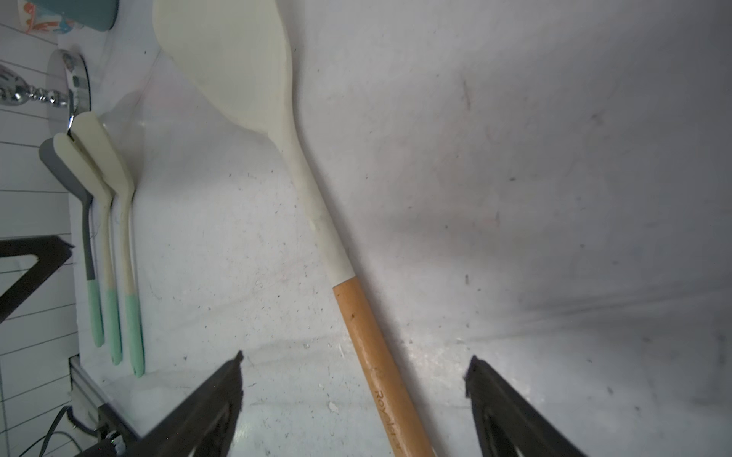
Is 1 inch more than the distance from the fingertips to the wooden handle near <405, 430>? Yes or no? No.
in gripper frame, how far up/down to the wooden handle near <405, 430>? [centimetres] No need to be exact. 6 centimetres down.
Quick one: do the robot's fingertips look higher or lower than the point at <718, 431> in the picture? Higher.
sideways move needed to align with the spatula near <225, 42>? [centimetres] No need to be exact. 10 centimetres to the left.
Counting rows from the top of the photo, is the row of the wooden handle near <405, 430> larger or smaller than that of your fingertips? Larger.
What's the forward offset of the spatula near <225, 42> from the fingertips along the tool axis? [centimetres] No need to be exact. 16 centimetres.
